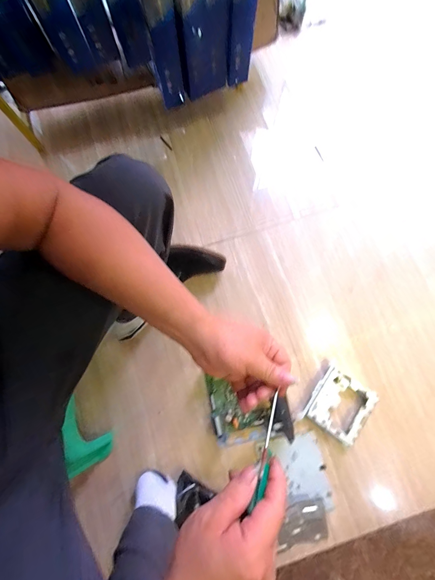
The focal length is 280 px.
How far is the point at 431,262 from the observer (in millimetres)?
786

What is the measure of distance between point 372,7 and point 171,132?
98.2cm

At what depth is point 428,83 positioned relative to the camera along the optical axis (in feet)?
3.24

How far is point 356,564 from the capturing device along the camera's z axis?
2.104 ft

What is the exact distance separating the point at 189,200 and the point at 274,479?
75.4 centimetres

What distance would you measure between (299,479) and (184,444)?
294mm

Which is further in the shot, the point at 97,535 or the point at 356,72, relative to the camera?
the point at 356,72

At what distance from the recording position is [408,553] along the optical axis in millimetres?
649

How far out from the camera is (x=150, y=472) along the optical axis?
65.9 centimetres

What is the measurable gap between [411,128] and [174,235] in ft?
2.93

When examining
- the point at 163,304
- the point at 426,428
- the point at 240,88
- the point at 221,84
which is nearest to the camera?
the point at 163,304

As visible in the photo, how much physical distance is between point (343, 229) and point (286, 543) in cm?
81.6

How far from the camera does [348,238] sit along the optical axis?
2.664 feet

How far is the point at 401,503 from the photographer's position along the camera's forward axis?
2.188 feet

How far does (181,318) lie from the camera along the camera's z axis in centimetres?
30.9

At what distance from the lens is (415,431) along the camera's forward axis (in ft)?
2.32

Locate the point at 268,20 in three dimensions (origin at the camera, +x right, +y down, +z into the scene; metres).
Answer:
(0.152, -0.806, 0.824)

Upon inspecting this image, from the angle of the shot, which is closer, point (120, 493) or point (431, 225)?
point (120, 493)

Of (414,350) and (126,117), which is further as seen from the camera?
(126,117)

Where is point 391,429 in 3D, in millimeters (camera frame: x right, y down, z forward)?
(446, 358, 704)

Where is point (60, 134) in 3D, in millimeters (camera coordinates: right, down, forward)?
(-539, -535, 945)

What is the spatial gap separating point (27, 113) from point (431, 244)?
48.06 inches

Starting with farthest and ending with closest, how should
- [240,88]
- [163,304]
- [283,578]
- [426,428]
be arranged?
[240,88]
[426,428]
[283,578]
[163,304]
